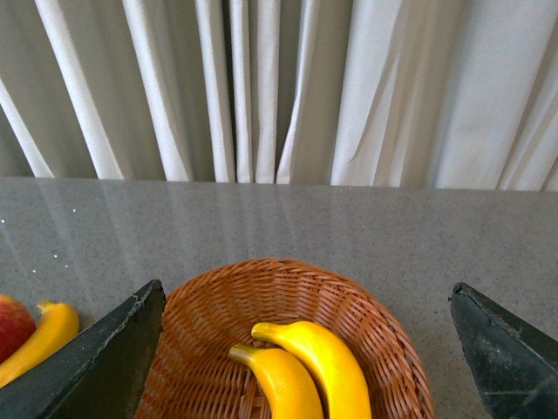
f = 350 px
Query: If this picture were projected onto a screen, which side would the red apple at x=16, y=319 be on for the audience in front: left or right?
Result: left
Query: If this photo were rotated 180 degrees, which side would the red apple at x=16, y=319 be on, left or right?
Result: right
